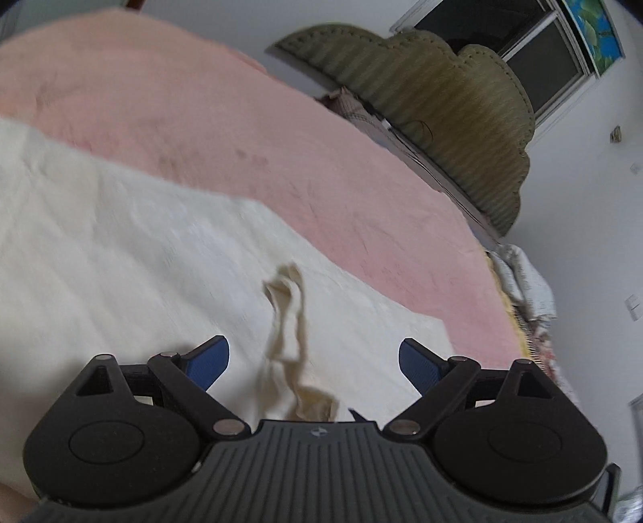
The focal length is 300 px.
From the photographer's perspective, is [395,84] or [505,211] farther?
[505,211]

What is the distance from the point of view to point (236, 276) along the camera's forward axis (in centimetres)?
21.8

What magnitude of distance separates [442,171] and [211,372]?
180.6 cm

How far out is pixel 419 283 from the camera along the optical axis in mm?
465

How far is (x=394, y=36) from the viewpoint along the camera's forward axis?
1038 mm

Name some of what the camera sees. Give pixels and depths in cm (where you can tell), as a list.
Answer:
- olive padded headboard (442, 101): 127.3 cm
- pink bed cover (201, 121): 30.7 cm
- dark window (523, 52)

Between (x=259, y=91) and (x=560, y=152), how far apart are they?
2.134 m

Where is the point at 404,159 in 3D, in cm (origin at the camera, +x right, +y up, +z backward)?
(37.4, 49.3, -120.6)

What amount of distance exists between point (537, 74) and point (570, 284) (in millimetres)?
1372

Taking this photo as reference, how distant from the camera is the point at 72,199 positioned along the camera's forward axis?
0.154m

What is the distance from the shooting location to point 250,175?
1.062ft

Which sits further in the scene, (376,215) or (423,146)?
(423,146)

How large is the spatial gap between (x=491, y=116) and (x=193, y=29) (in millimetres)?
1607

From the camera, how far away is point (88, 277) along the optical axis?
0.471 ft

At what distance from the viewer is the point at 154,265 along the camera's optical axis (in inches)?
7.04

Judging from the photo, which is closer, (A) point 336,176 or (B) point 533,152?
(A) point 336,176

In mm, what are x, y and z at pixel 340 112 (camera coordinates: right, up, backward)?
(87, 659, -1110)

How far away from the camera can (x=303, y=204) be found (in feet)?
1.215
